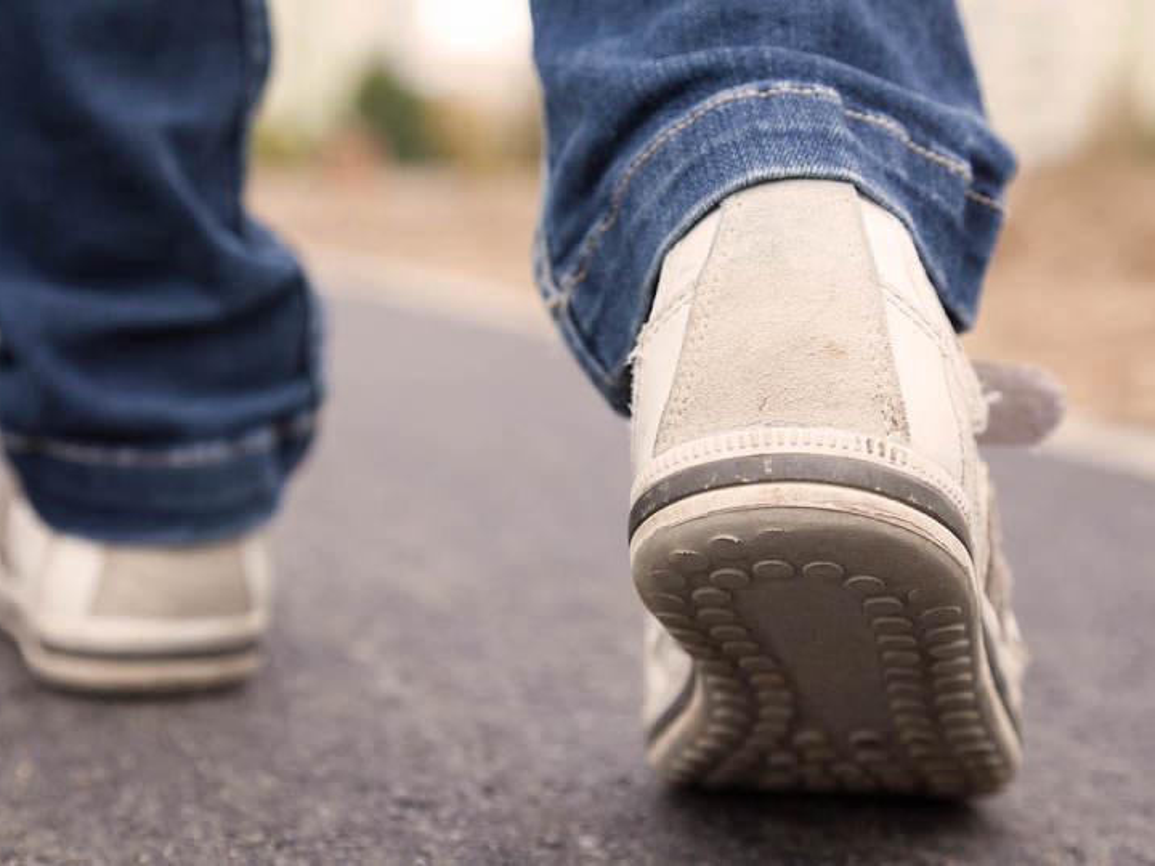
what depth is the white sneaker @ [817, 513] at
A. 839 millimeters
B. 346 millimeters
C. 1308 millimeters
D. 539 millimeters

D

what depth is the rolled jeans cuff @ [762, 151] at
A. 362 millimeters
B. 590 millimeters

B

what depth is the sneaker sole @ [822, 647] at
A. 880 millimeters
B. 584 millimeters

B

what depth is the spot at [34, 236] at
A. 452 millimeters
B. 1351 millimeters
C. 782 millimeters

C

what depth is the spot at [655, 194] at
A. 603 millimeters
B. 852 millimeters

A

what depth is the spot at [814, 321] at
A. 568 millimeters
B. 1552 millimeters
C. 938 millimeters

A

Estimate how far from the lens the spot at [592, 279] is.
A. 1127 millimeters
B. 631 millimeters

B

